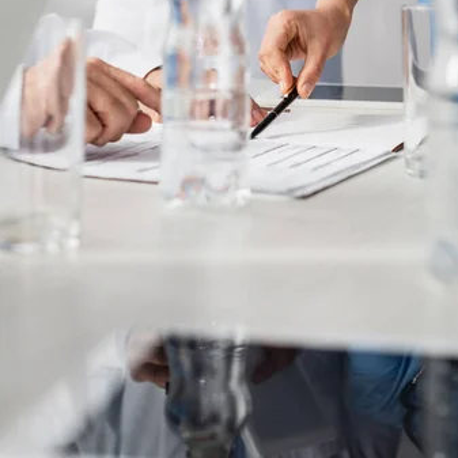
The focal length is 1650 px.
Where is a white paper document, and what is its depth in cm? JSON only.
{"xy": [275, 154], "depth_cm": 133.2}
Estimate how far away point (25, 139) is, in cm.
108.9
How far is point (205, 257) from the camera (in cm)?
104.6
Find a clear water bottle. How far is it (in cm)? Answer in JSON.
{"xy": [205, 61], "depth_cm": 119.1}
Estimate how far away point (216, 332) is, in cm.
95.7
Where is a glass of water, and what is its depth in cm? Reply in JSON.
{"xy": [416, 86], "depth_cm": 127.4}
